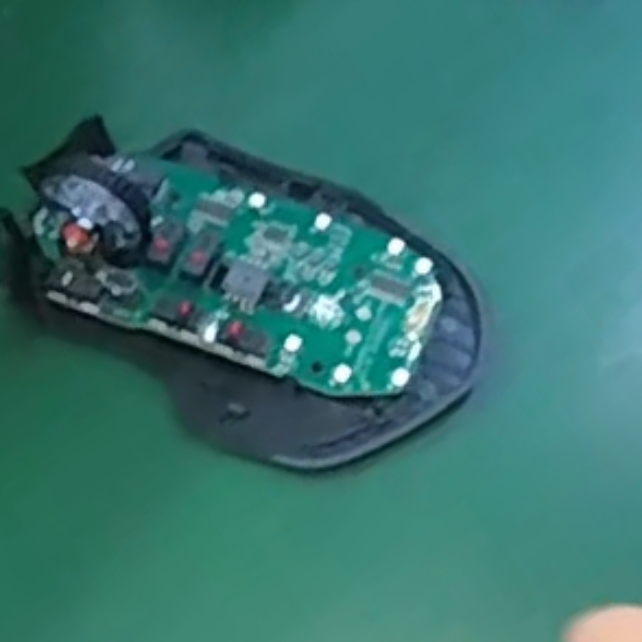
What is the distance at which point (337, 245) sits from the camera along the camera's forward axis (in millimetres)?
312

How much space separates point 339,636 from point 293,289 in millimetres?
179

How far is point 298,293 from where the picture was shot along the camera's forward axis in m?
0.304

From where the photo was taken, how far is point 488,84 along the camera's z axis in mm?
370

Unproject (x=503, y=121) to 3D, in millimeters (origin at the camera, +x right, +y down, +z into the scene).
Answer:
(52, -57, 371)

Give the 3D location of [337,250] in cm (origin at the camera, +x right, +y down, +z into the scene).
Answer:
(0.4, -1.7, 31.1)

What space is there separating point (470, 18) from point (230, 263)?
4.51 inches

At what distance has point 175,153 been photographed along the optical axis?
0.331 metres

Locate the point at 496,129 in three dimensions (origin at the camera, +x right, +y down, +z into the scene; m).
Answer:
(0.050, -0.054, 0.371)

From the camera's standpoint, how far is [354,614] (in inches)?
17.14

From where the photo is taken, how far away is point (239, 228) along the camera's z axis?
31.3 cm

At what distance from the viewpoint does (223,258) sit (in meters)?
0.308

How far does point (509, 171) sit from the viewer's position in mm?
371

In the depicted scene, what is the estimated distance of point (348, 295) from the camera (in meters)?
0.305
